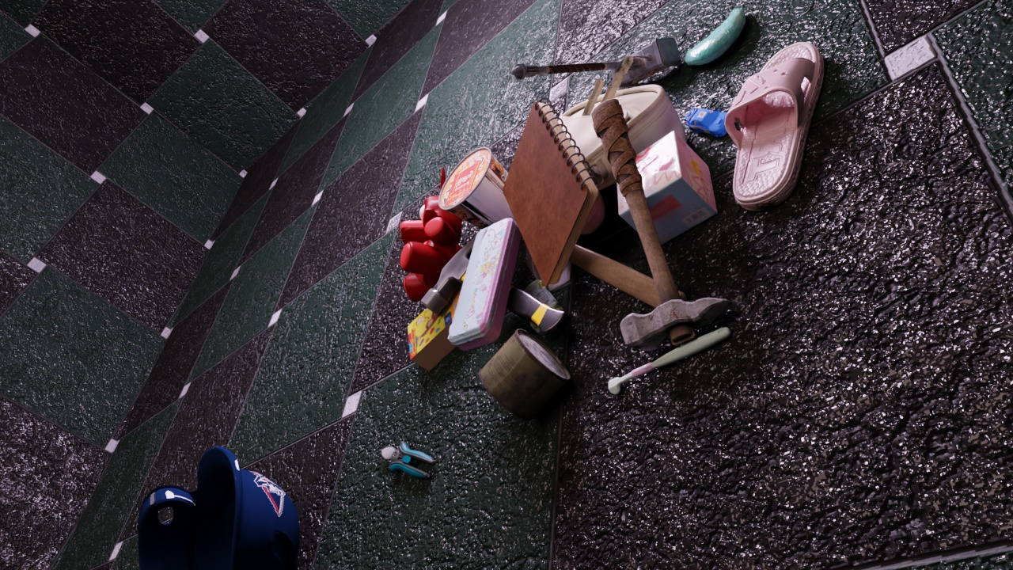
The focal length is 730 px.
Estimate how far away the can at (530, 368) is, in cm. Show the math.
Edge pixels: (548, 348), (497, 402)
Real size ≈ 9.3 cm
Size in pixels = √((548 - 497)² + (402 - 348)²) = 74 px
Distance = focal length × real size / size in pixels = 730 × 9.3 / 74 = 91.7 cm
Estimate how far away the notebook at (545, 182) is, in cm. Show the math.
Edge pixels: (535, 102), (548, 284)
Real size ≈ 24.9 cm
Size in pixels = √((548 - 535)² + (284 - 102)²) = 182 px
Distance = focal length × real size / size in pixels = 730 × 24.9 / 182 = 99.9 cm
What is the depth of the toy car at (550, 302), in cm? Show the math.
Edge pixels: (536, 279), (536, 331)
Real size ≈ 7.1 cm
Size in pixels = 331 - 279 = 52 px
Distance = focal length × real size / size in pixels = 730 × 7.1 / 52 = 99.7 cm
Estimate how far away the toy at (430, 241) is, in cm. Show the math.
Edge pixels: (427, 197), (426, 292)
Real size ≈ 16.7 cm
Size in pixels = √((427 - 426)² + (292 - 197)²) = 95 px
Distance = focal length × real size / size in pixels = 730 × 16.7 / 95 = 128.3 cm
